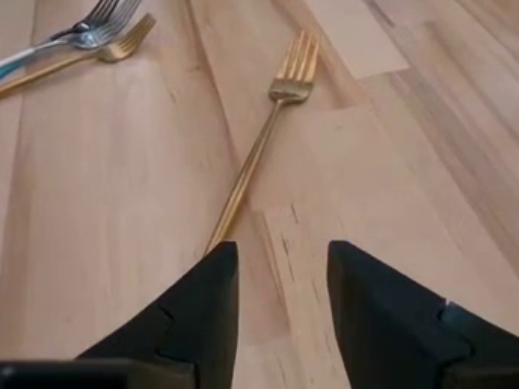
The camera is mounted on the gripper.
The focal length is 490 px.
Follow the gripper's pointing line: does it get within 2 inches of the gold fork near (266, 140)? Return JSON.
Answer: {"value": true}
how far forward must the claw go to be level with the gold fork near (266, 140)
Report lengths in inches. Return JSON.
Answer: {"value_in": 7.6}
